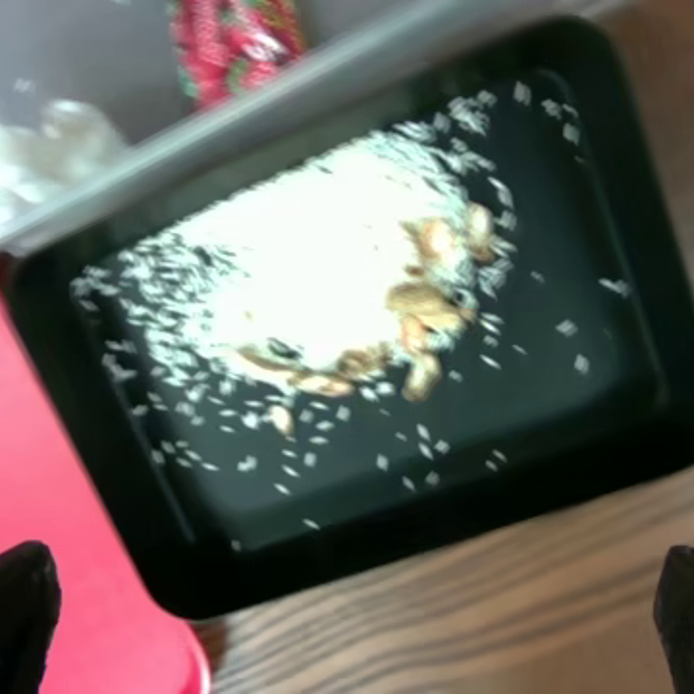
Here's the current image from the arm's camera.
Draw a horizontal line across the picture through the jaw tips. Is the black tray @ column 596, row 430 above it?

Yes.

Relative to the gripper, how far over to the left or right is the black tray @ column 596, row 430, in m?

Should be 0.112 metres right.

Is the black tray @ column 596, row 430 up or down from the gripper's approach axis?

It's down.

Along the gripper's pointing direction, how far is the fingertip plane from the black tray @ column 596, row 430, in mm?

Around 180 millimetres to go.

